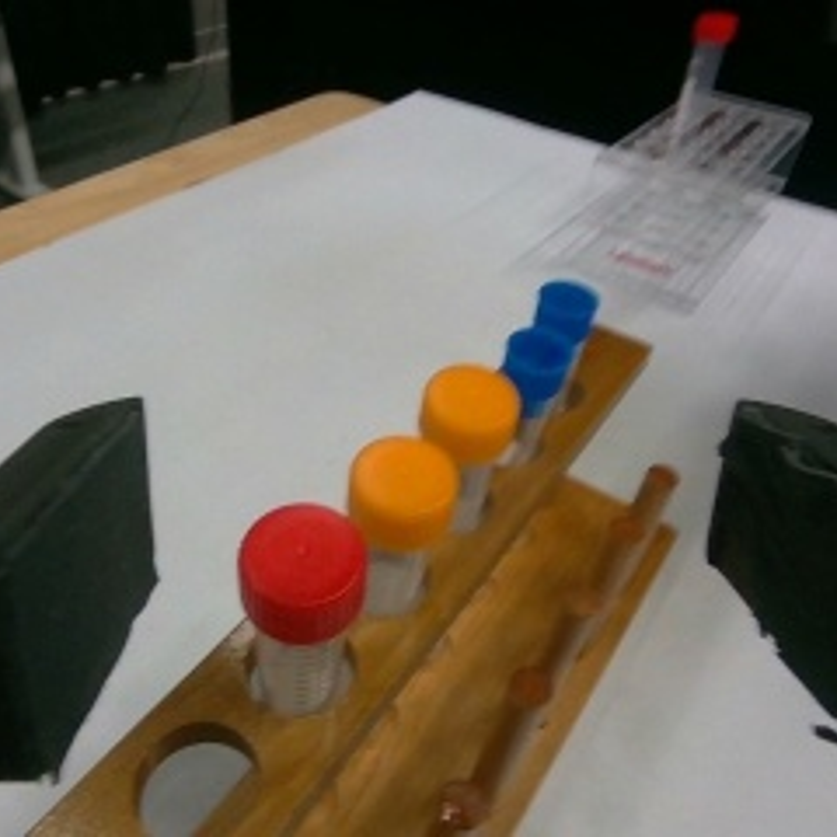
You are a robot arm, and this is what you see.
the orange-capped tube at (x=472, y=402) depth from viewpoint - 6.3 inches.
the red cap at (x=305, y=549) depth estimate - 4.8 inches.
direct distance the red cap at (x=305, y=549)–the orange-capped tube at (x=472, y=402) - 2.2 inches.
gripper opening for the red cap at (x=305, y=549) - 0.8 inches.
